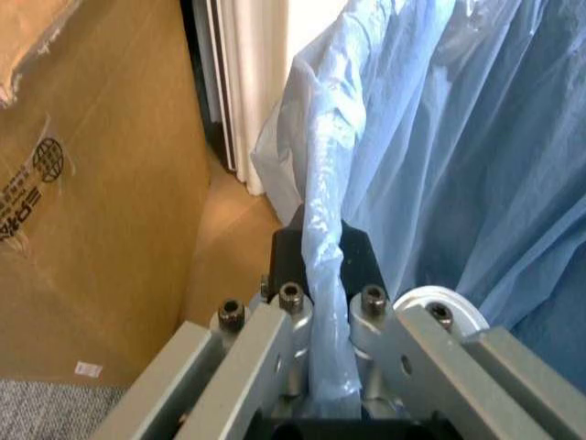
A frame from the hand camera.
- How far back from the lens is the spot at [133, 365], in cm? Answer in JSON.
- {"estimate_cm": 36.9}
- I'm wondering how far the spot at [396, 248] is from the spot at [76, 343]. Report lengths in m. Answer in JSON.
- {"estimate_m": 0.334}
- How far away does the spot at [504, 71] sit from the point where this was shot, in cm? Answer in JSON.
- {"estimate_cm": 17.7}
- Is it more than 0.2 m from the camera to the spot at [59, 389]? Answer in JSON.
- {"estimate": true}
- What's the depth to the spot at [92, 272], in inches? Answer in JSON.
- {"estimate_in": 11.0}
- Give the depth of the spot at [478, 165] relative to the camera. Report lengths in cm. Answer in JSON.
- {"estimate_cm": 21.2}
